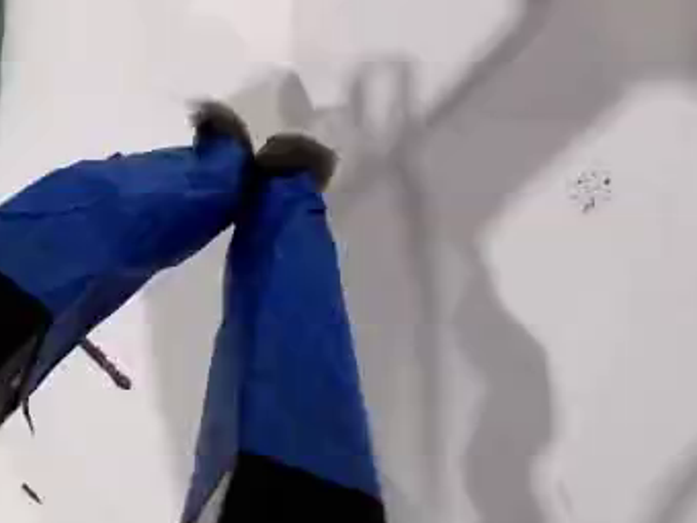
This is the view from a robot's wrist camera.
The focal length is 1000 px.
What distance separates pixel (593, 66) from the camera (centimeters)? Roughly is fine. Spell it out.
=> eighteen centimetres
What's the distance between pixel (212, 296) and pixel (640, 74) (centimeters)? Roughly is fine. Spell it out.
=> ten centimetres
I need to know if pixel (388, 355) is closer than 10 centimetres to the camera.
=> no
Calculate the distance from pixel (587, 154) to pixel (388, 355). Measure in centimeters. Roughly is fine. Spell it out.
=> five centimetres
Please report the distance between the lens and pixel (212, 296). Measure in centimeters. Roughly is fine. Spell it out.
=> twenty-two centimetres
depth of pixel (25, 113) relative to pixel (640, 74), how much more
Measure in centimeters. Roughly is fine. Spell it out.
=> six centimetres
